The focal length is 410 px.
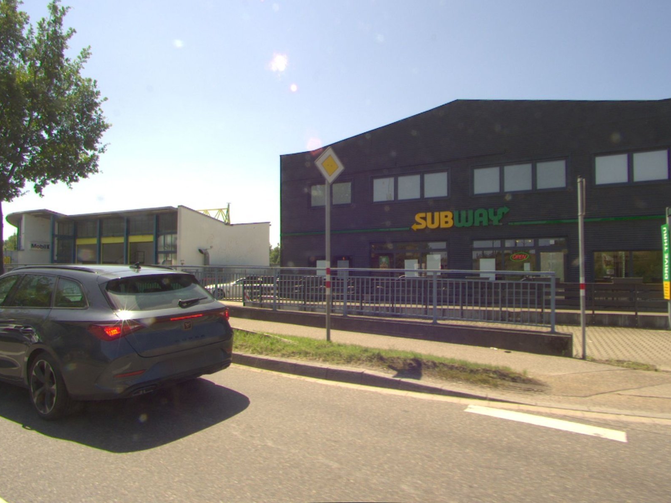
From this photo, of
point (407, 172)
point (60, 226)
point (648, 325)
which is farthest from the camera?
point (60, 226)

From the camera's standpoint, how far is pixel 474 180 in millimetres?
16824

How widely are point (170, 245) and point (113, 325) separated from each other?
96.8 ft

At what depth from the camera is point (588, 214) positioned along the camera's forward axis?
1478 cm

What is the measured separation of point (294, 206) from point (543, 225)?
11362mm

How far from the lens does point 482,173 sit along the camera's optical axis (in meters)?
16.8

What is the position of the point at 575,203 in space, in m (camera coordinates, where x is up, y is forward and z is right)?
(1.74, 15.00, 8.96)

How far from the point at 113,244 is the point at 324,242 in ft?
93.5

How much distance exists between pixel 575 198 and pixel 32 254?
127ft

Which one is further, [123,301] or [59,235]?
[59,235]

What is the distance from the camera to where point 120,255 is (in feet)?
133

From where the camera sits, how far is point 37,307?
436 cm

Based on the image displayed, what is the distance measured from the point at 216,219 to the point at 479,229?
74.2ft

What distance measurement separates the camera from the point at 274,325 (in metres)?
9.83

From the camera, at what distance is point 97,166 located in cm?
1356

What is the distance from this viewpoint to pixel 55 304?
427cm

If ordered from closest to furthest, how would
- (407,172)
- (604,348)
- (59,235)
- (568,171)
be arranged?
(604,348) < (568,171) < (407,172) < (59,235)

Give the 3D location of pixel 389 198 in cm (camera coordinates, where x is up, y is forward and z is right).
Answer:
(230, 1850, 247)

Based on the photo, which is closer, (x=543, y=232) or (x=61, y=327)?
(x=61, y=327)

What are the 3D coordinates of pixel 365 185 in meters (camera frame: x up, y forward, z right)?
(2.91, 18.97, 1.37)

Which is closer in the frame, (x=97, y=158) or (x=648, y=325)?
(x=648, y=325)

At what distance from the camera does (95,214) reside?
33.3m

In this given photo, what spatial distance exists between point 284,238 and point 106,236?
66.9 ft
